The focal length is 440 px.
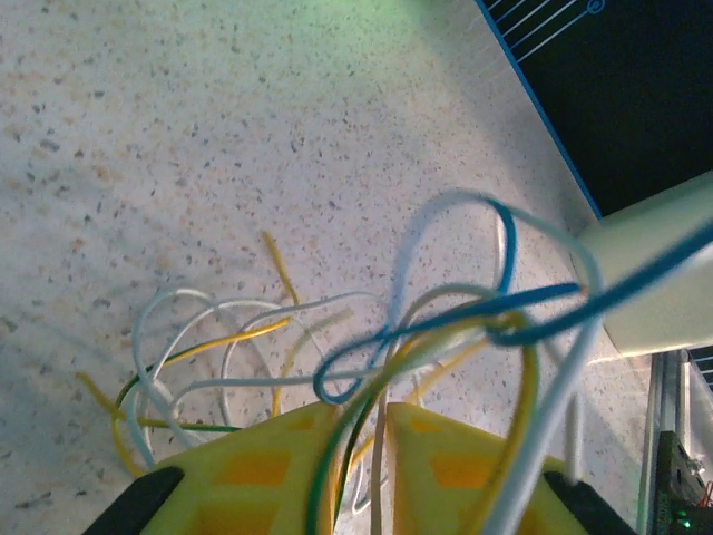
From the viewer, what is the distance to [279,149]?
19.5 centimetres

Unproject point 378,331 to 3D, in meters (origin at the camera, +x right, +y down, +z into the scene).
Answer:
(0.010, 0.029, 0.195)

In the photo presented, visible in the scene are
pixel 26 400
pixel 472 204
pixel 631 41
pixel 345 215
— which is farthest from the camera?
pixel 631 41

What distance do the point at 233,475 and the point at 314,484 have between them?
16mm

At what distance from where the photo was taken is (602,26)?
478 mm

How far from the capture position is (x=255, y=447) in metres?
0.071

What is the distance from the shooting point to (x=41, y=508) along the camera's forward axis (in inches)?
3.99

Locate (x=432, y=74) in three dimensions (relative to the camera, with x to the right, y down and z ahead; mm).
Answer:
(59, -150, 336)

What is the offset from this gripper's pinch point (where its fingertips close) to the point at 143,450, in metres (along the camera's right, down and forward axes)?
(-0.060, 0.017, 0.026)

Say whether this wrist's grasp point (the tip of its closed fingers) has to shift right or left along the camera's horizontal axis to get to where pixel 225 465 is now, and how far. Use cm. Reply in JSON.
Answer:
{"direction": "left", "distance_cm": 2.2}

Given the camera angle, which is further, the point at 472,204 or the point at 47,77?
the point at 472,204

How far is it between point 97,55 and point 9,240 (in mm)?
77

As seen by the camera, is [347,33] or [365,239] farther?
[347,33]

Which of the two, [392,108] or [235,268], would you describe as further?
[392,108]

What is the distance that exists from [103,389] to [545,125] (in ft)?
1.665

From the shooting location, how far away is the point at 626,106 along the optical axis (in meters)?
0.493

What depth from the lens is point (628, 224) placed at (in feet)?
1.202

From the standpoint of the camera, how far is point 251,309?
0.518 feet

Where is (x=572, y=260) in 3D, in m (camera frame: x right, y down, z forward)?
(0.196, -0.006, 0.392)

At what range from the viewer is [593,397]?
321 millimetres

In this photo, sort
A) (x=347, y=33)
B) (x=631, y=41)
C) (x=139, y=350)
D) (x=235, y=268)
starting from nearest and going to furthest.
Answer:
1. (x=139, y=350)
2. (x=235, y=268)
3. (x=347, y=33)
4. (x=631, y=41)

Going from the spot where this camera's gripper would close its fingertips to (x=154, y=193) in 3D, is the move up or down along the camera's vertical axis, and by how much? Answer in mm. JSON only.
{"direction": "up", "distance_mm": 60}

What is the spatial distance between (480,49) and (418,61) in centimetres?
14.9

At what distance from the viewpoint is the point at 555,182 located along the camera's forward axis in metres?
0.443

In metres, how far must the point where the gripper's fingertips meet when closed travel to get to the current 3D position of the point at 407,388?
0.106

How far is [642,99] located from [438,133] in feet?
1.087

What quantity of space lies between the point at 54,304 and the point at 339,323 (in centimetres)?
10.1
